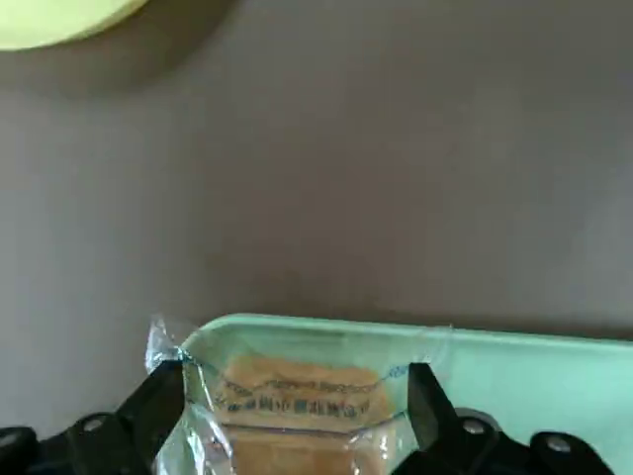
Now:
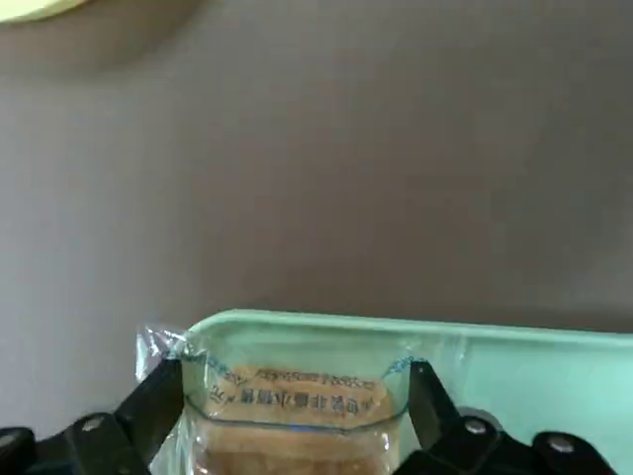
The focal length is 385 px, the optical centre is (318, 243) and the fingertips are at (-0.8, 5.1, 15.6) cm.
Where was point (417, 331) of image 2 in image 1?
[415, 335]
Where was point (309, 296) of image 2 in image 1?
[307, 301]
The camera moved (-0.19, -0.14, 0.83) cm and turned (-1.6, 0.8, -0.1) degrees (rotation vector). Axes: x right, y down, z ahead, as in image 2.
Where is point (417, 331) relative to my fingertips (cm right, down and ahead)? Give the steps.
In image 1: (415, 335)
Lens distortion: small
Corrected for the turn = (415, 335) rotated by (1.6, -0.8, 0.1) degrees = (409, 324)
Disparity in x = 409 - 417 = -8 px, too small to triangulate
Estimated depth ≈ 15.4 cm
Right of the camera = (x - centre x) · depth / focal length = (417 - 318) · 15.4 / 385 = 4.0 cm
Down from the camera = (y - centre y) · depth / focal length = (331 - 243) · 15.4 / 385 = 3.5 cm
Offset = (right, down, depth) - fingertips = (4.0, 3.5, 15.4) - (-0.8, 5.1, 15.6) = (4.8, -1.6, -0.2) cm
Between the fingers? maybe
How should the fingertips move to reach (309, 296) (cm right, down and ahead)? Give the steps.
In image 1: (307, 301)
Lens distortion: small
Corrected for the turn = (307, 301) rotated by (1.6, -0.8, 0.1) degrees = (302, 290)
Disparity in x = 302 - 309 = -7 px, too small to triangulate
Estimated depth ≈ 16.3 cm
Right of the camera = (x - centre x) · depth / focal length = (309 - 318) · 16.3 / 385 = -0.4 cm
Down from the camera = (y - centre y) · depth / focal length = (296 - 243) · 16.3 / 385 = 2.2 cm
Offset = (right, down, depth) - fingertips = (-0.4, 2.2, 16.3) - (-0.8, 5.1, 15.6) = (0.4, -2.9, 0.7) cm
Between the fingers? no
